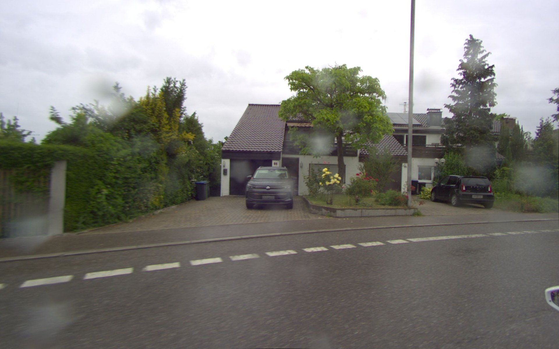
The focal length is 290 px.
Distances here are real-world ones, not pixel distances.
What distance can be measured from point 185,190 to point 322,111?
294 inches

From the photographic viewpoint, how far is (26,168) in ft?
20.1

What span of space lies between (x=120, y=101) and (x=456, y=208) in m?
13.5

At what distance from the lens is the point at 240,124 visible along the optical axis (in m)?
20.3

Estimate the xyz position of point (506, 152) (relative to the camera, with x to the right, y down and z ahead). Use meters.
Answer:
(16.85, -1.71, 21.44)

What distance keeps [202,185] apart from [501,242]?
488 inches

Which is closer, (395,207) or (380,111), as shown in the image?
(395,207)

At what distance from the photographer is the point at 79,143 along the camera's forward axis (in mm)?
6839

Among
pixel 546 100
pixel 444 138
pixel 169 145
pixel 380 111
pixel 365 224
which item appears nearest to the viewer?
pixel 365 224

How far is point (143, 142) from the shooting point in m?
9.75

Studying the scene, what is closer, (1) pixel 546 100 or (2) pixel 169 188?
(2) pixel 169 188

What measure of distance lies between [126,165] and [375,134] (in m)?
10.3

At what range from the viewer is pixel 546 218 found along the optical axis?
1019 cm

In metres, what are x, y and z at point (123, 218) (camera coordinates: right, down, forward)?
(-4.45, 1.13, 8.07)

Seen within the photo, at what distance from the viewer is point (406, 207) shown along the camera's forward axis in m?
10.3

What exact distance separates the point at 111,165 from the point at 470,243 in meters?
8.87

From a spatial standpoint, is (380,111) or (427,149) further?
(427,149)

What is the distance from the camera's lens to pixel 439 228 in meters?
7.78

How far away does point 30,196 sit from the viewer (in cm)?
606

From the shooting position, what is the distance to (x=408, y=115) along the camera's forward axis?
34.6 feet

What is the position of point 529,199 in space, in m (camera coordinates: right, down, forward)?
(11.31, 1.00, 13.09)

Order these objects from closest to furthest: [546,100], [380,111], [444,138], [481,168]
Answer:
[380,111] → [481,168] → [444,138] → [546,100]

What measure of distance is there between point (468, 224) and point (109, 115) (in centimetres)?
1214
